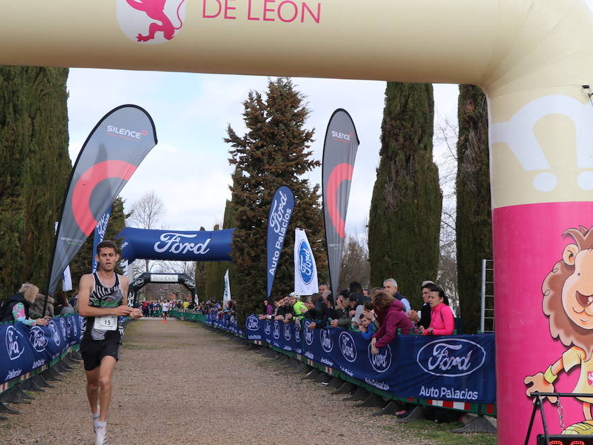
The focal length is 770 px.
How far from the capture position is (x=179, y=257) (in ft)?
115

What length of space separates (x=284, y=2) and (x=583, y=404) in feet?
13.3

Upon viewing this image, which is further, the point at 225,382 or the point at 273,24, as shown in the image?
the point at 225,382

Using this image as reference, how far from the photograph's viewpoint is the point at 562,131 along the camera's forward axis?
21.4 ft

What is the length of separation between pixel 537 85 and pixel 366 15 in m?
1.54

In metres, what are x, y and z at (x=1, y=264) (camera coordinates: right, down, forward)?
(-5.59, 0.80, 14.19)

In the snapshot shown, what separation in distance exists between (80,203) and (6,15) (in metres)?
6.15

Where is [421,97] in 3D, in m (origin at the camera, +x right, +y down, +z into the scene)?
(3.20, -3.21, 20.32)

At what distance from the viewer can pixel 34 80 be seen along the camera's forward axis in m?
17.6

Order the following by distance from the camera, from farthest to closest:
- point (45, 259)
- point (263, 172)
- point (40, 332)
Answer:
1. point (263, 172)
2. point (45, 259)
3. point (40, 332)

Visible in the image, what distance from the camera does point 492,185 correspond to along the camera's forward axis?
23.2 ft

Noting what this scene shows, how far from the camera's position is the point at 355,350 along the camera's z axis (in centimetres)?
1175

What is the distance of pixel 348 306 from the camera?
44.8ft

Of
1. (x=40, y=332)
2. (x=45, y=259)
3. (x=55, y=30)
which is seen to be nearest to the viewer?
(x=55, y=30)

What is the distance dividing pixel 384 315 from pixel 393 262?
9.78 metres

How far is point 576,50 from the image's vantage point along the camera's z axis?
21.8 ft

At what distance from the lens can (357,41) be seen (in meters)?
6.59

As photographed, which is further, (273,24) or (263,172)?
(263,172)

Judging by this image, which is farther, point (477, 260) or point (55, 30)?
point (477, 260)

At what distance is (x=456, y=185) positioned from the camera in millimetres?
15093

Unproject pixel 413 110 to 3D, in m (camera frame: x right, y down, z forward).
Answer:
(3.00, -2.89, 20.28)

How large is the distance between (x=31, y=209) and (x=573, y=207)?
44.9 ft

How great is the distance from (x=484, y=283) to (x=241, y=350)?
15.6 m
